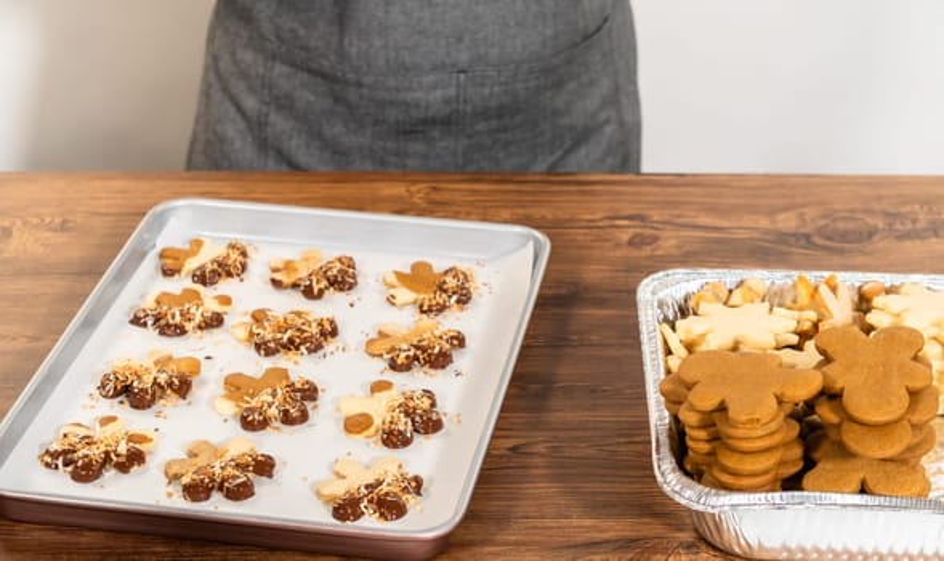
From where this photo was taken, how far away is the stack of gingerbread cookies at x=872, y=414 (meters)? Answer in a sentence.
The range from the camera to the stack of gingerbread cookies at x=872, y=414 is 1.3m.
